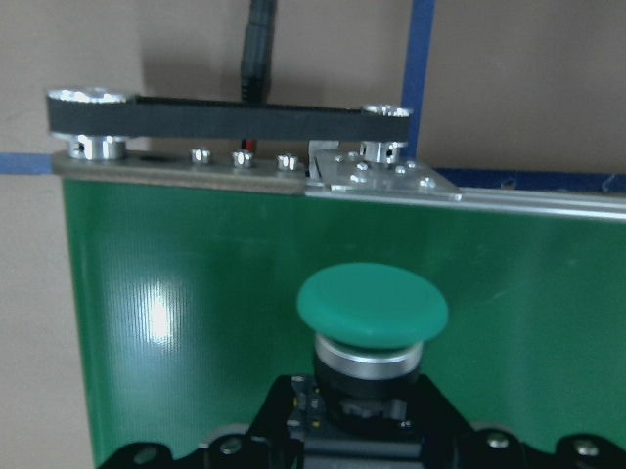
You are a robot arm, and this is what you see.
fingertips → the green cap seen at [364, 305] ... 0.053 meters.
